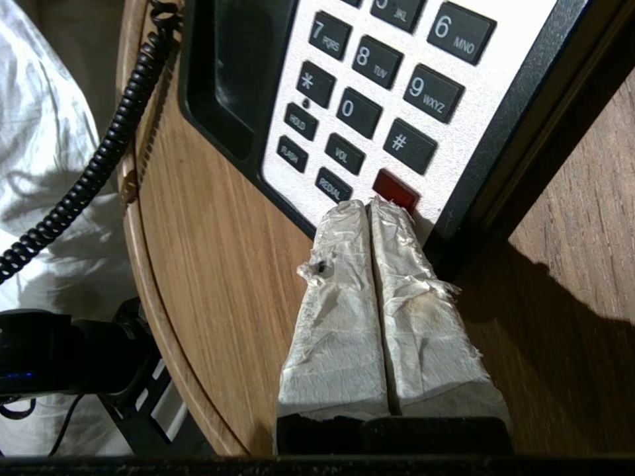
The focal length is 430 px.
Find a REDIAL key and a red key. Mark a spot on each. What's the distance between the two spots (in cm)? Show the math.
REDIAL key: at (333, 185), depth ≈ 14.1 cm
Red key: at (395, 190), depth ≈ 12.3 cm
Difference across the image ≈ 1.9 cm
Depth difference = 14.1 − 12.3 = 1.8 cm
Straight-line distance = √(difference across the image² + depth difference²) = √(1.9² + 1.8²) = 2.6 cm
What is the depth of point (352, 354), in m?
0.077
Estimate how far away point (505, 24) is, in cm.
9.2
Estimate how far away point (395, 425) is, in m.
0.064
